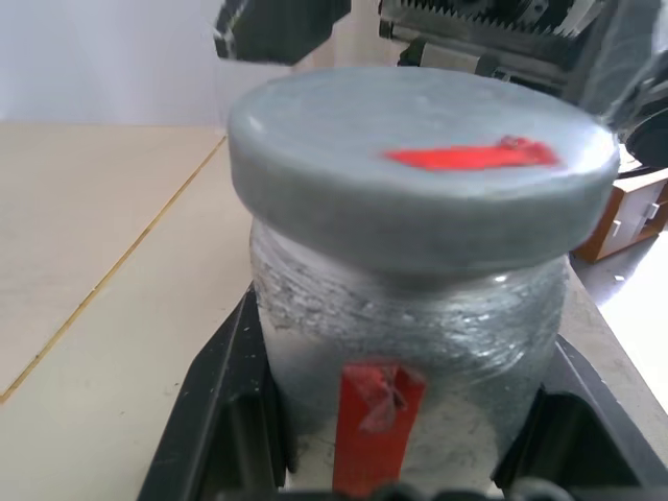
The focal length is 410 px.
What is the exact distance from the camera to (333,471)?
63mm

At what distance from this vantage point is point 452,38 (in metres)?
0.108

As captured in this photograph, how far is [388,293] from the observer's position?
0.053m

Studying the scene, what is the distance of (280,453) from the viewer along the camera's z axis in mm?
65

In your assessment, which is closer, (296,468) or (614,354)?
(296,468)

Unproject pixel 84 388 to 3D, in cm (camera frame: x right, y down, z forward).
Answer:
(-15.0, 8.2, 24.3)

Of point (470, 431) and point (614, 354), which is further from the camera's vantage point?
point (614, 354)

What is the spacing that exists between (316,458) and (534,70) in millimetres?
98

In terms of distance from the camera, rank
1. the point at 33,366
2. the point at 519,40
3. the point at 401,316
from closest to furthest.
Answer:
the point at 401,316 < the point at 519,40 < the point at 33,366

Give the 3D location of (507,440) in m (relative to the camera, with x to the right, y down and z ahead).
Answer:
(0.027, 0.029, 0.062)

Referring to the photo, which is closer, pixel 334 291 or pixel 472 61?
pixel 334 291

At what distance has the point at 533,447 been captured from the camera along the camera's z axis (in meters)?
0.064

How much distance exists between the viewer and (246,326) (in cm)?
7.0

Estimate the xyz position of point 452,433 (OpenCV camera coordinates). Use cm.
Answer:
(1.7, 2.6, 5.8)

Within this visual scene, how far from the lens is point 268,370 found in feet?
0.207

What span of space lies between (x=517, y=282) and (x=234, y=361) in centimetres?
4.3

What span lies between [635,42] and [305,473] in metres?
0.090

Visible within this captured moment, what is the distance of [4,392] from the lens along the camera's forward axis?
0.789ft

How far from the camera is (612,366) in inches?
9.92

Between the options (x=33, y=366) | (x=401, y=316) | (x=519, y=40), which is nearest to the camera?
(x=401, y=316)

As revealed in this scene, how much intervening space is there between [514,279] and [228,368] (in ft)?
0.140

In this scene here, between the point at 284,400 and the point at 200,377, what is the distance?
0.042ft

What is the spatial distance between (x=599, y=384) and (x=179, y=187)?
17.92 inches
